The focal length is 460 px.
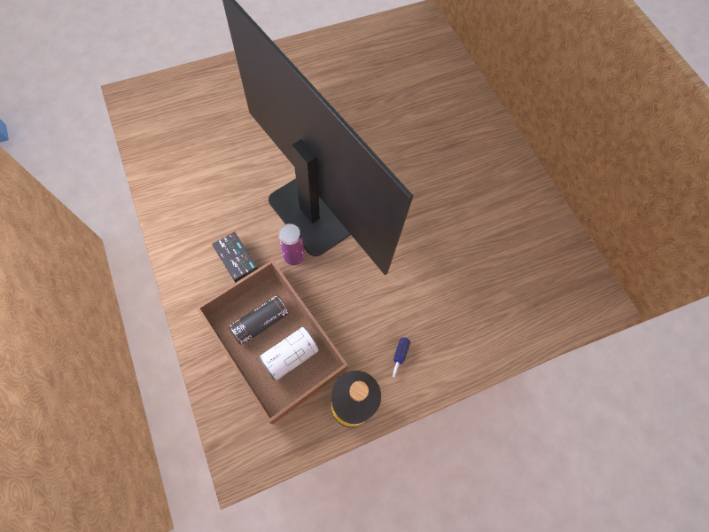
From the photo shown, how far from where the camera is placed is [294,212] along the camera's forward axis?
118.6 cm

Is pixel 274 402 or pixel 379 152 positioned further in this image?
pixel 379 152

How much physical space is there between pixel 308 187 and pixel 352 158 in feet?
0.791

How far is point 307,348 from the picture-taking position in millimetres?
1003

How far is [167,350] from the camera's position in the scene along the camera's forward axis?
1.831m

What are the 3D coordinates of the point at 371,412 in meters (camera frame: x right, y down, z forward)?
(0.030, 0.254, 0.789)

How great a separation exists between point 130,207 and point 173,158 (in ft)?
3.181

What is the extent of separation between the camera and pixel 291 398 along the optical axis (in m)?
1.020

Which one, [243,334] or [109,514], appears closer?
[243,334]

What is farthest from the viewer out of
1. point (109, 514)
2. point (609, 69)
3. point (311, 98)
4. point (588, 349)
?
point (588, 349)

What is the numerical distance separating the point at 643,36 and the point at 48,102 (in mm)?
2505

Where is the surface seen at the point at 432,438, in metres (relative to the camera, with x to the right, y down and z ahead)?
(0.303, 0.665, 1.759)

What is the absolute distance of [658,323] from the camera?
198.0 cm

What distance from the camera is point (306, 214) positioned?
3.832 ft

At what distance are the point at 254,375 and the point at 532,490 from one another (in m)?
1.265

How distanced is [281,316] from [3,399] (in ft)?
1.988

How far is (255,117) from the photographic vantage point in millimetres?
1139

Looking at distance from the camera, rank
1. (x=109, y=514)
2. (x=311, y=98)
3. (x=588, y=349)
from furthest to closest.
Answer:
(x=588, y=349) → (x=109, y=514) → (x=311, y=98)

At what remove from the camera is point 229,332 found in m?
1.068

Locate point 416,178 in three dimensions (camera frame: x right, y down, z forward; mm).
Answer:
(169, -240, 1254)

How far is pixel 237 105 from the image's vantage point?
1316 millimetres

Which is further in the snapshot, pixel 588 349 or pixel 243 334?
pixel 588 349

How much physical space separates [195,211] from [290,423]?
586 mm
